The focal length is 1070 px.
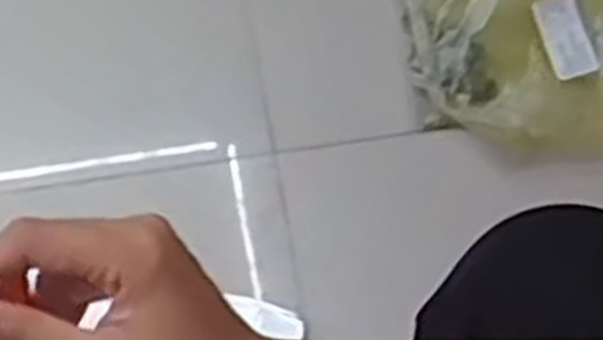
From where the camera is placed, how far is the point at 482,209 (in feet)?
2.269

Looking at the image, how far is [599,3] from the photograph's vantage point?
0.748 metres

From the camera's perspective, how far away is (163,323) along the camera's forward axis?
0.383m

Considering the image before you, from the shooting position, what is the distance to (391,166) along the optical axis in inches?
27.88

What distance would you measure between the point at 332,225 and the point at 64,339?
0.325 metres

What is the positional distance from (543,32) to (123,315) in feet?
1.458

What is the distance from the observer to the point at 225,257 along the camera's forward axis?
0.718 meters

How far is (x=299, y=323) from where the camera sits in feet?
2.120

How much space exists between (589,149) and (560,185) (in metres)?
0.031

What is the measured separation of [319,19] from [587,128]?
0.203 m

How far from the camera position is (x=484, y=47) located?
733 mm

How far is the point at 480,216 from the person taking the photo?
0.690 metres

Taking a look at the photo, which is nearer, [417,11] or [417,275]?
[417,275]

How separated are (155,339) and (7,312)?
5.2 cm

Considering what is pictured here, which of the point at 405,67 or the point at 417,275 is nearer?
the point at 417,275

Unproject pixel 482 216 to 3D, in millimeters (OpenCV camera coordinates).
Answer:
(117, 30, 690)

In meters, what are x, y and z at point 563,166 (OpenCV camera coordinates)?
(0.172, -0.002, 0.700)

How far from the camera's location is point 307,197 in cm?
69.3

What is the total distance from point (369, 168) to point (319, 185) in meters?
0.036

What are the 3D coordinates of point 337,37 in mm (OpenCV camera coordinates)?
(26, -94, 759)
